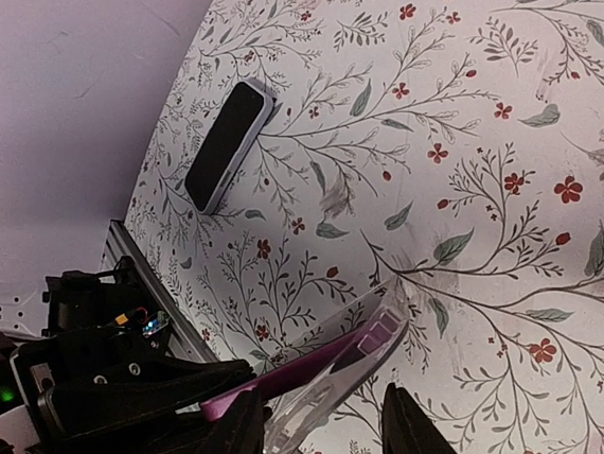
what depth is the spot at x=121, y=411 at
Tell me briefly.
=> I'd say 10.6 centimetres.
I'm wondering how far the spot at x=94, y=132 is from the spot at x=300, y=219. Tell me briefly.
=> I'd say 45.9 centimetres.
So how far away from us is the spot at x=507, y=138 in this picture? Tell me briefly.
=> I'd say 20.1 centimetres.
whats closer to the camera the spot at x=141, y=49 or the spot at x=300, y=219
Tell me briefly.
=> The spot at x=300, y=219 is closer to the camera.
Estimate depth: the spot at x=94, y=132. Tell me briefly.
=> Roughly 54.5 centimetres.
